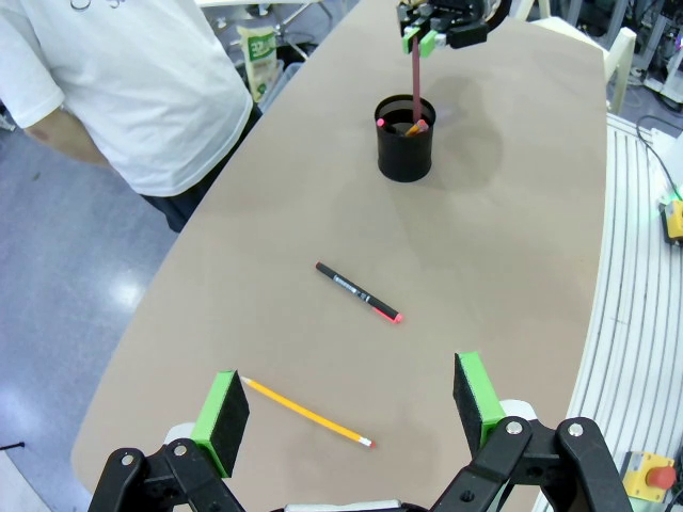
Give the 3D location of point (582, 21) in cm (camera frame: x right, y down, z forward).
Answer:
(164.0, -166.1, 192.1)

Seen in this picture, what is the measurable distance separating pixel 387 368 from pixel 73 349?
1.820 m

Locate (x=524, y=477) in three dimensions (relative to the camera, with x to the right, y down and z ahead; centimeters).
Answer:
(4.9, 5.8, 8.6)

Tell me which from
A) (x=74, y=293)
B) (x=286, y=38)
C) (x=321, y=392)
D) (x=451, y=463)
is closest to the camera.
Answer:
(x=451, y=463)

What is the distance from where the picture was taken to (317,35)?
225.4 centimetres

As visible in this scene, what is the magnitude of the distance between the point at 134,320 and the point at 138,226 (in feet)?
4.973

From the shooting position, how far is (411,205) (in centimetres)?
54.4

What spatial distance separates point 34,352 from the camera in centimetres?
158.4

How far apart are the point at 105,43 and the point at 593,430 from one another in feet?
2.345

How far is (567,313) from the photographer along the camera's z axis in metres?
0.447

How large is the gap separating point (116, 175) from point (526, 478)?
2453mm

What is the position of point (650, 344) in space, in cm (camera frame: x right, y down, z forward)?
(54.5, 14.4, 52.3)

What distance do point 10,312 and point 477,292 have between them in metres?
2.551

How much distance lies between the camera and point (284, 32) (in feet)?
6.999

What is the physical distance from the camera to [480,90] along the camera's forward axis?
2.063 feet

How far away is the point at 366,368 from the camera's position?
45.6cm

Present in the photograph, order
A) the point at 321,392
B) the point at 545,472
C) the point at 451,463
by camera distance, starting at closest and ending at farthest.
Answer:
the point at 545,472 → the point at 451,463 → the point at 321,392

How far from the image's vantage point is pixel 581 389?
0.523 meters

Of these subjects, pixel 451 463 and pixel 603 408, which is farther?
pixel 603 408

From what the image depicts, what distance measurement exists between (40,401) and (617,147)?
2526mm

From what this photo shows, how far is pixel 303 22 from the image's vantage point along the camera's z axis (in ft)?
7.716

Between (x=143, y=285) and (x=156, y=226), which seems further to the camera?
(x=156, y=226)
